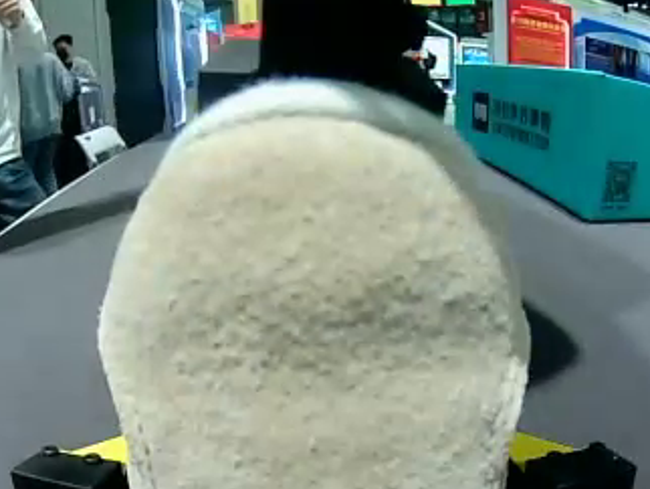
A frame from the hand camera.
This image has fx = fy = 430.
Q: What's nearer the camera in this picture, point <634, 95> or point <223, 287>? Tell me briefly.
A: Closer: point <223, 287>
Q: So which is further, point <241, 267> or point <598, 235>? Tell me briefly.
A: That's point <598, 235>.
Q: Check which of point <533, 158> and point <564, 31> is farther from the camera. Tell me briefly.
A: Looks like point <564, 31>.
